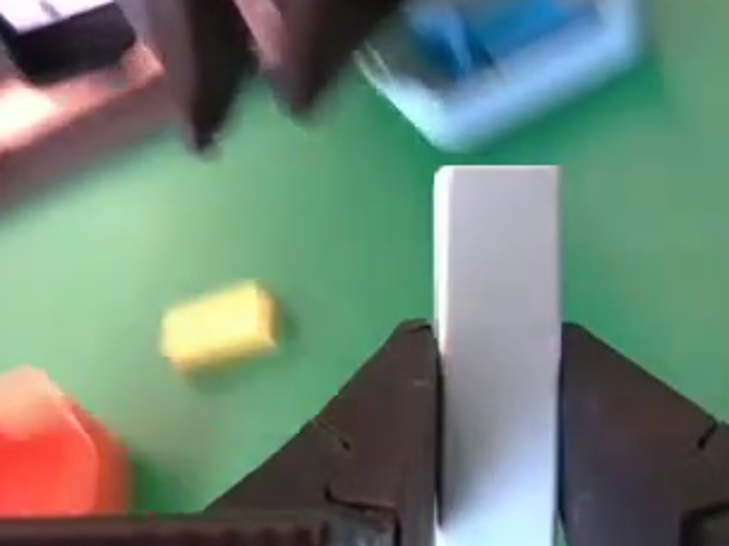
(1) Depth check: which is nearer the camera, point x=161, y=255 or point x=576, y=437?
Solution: Point x=576, y=437
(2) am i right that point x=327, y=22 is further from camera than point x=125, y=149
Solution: No
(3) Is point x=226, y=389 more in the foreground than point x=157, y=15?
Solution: No
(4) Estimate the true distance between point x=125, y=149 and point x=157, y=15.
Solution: Approximately 435 mm
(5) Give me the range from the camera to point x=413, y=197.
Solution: Approximately 414 mm
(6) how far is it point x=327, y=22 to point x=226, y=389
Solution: Approximately 272 mm
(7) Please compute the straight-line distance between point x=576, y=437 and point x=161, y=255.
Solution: Approximately 441 mm
